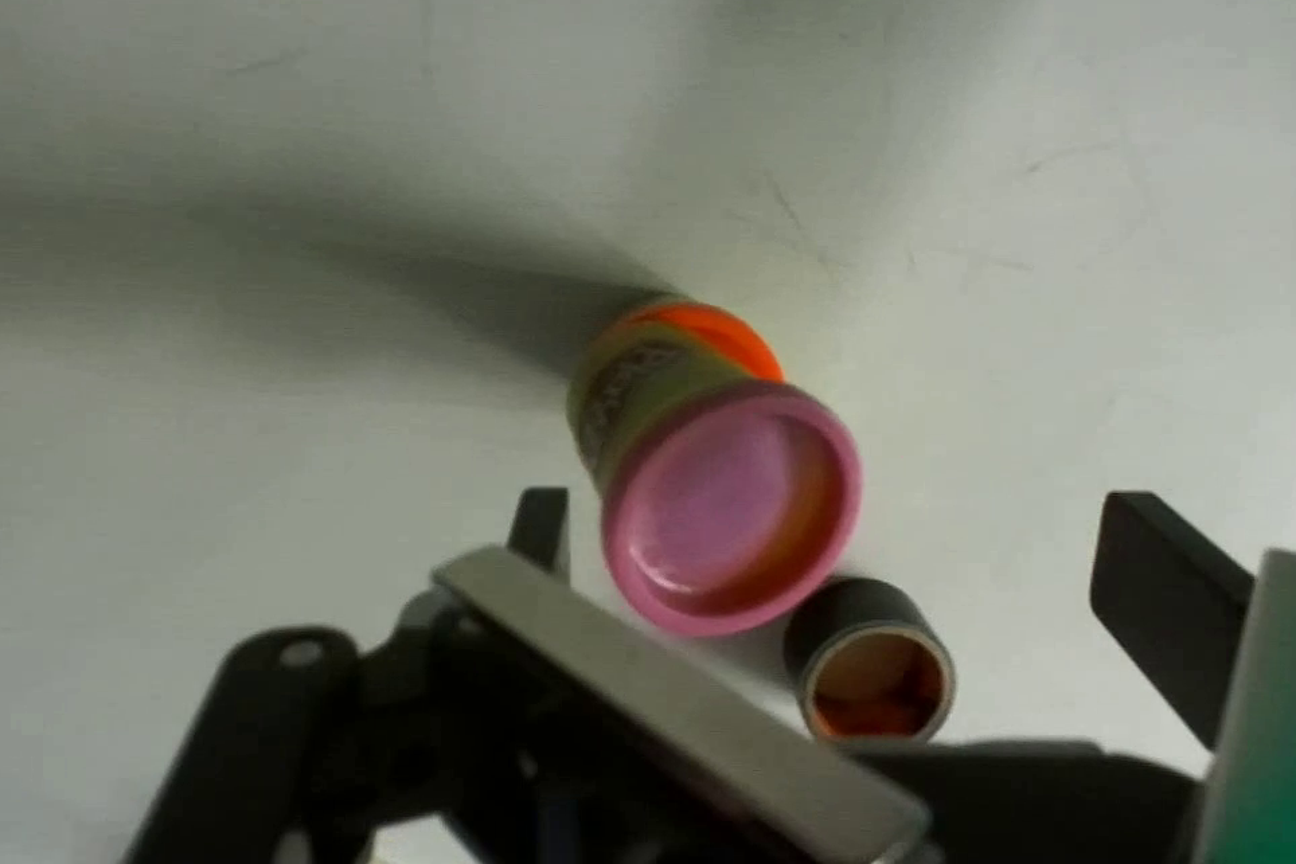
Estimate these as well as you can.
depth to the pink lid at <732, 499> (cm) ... 18.6
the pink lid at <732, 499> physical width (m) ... 0.050
